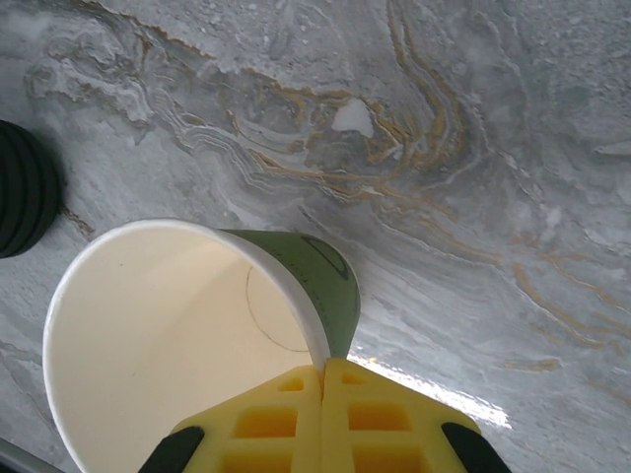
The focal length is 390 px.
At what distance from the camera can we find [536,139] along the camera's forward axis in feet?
0.566

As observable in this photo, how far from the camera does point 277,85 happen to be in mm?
205

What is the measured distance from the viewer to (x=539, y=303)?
0.590 feet

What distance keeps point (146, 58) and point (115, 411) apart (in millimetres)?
196

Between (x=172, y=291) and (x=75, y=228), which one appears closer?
(x=172, y=291)

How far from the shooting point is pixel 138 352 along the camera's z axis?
132mm

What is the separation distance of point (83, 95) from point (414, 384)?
264 mm

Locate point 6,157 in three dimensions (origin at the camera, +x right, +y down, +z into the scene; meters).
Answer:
(-0.174, -0.045, 0.214)

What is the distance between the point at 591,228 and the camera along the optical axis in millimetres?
170

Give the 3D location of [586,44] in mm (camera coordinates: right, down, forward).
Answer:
(115, -82, 163)

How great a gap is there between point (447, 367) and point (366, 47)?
6.53 inches

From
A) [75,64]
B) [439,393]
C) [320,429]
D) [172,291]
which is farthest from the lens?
[75,64]

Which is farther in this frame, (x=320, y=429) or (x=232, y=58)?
(x=232, y=58)

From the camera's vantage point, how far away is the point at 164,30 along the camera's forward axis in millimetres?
220

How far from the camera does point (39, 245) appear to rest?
26.7 cm

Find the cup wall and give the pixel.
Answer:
(325, 281)

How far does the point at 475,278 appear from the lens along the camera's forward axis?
18.7 centimetres

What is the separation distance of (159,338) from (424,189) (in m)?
0.135
